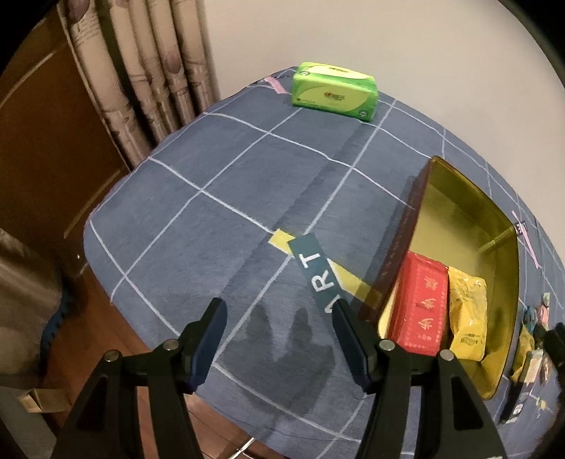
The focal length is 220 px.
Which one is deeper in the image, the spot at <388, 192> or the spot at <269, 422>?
the spot at <388, 192>

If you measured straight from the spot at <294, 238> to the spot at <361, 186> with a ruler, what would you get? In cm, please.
10.5 cm

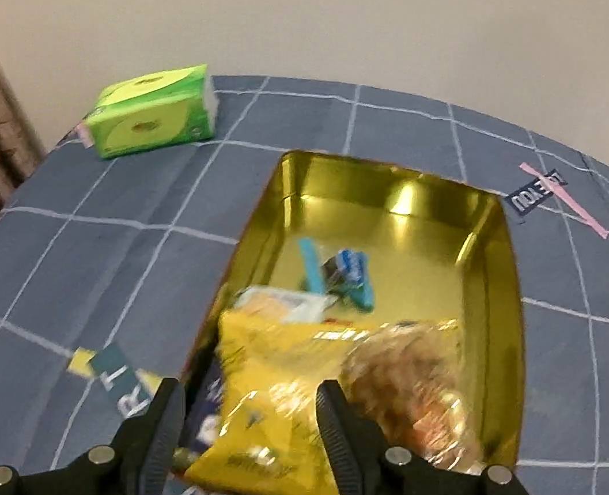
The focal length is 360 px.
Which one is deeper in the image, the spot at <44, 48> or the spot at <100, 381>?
the spot at <44, 48>

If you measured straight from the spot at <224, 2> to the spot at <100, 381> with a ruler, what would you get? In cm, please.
47.4 cm

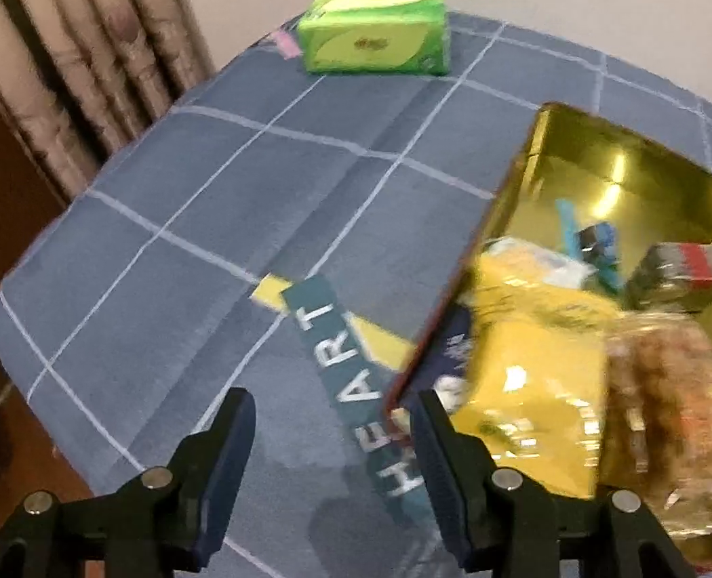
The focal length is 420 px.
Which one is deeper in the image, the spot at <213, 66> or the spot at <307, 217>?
the spot at <213, 66>

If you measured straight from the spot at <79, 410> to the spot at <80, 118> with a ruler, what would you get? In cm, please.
65.5 cm

